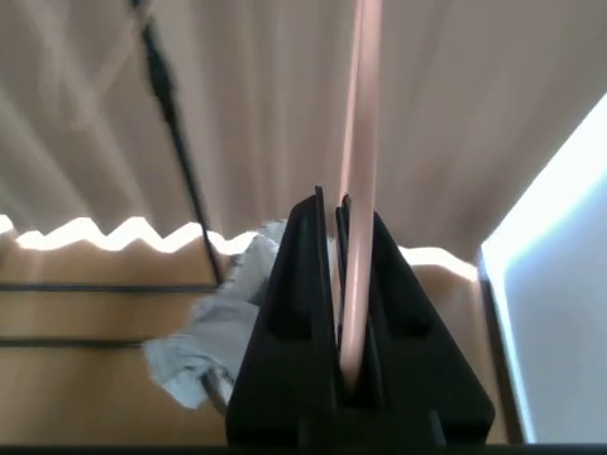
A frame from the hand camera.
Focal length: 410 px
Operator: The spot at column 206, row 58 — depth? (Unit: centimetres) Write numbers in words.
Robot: Seventy-four centimetres.
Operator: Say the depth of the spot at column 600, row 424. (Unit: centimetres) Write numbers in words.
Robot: Seventy-three centimetres.
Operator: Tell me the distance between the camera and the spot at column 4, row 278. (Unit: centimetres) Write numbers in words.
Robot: One hundred twelve centimetres.
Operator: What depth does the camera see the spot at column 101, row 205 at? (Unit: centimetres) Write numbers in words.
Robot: One hundred thirteen centimetres.
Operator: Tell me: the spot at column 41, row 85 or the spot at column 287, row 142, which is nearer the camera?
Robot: The spot at column 41, row 85.
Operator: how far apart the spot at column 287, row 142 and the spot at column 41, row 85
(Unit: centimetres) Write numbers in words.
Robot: Fifty-one centimetres.
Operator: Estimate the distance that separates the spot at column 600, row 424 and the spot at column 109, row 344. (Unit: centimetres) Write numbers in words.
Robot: One hundred eight centimetres.
